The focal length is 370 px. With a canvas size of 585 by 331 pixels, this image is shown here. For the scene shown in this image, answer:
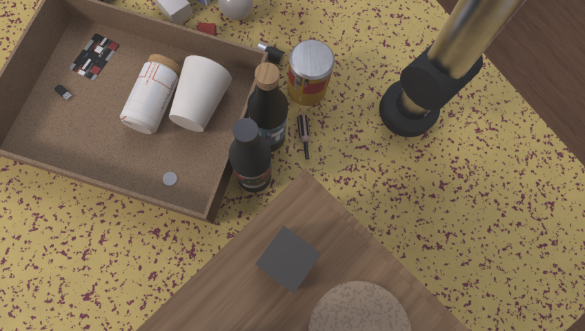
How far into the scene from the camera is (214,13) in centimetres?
74.3

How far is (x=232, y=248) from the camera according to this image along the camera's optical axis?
34.9 centimetres

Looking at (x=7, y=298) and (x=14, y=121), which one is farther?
(x=14, y=121)

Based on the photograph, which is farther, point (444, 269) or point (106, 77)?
point (106, 77)

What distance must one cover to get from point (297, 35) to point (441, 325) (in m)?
0.581

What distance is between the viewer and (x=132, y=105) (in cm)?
61.5

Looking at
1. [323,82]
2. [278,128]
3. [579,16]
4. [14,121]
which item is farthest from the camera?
[579,16]

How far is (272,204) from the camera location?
36.2cm

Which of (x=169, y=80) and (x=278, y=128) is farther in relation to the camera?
(x=169, y=80)

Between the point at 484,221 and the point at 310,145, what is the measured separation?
13.26 inches

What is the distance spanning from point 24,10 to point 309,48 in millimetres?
568

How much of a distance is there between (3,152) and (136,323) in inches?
13.15

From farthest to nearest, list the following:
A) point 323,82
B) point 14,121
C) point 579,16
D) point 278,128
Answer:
point 579,16 > point 14,121 > point 323,82 > point 278,128

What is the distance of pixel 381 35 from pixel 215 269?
59.6 cm

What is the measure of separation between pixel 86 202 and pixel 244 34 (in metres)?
0.421

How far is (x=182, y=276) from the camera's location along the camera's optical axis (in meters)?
0.610

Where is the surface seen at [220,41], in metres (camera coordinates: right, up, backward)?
(-0.124, 0.215, -0.643)

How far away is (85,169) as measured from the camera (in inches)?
25.37

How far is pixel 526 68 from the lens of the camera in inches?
59.18

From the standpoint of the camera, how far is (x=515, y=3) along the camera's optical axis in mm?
386

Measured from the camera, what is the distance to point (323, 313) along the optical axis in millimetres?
335

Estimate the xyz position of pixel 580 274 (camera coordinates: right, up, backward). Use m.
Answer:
(0.498, -0.189, -0.645)

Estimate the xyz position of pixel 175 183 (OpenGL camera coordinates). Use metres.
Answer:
(-0.202, -0.032, -0.646)
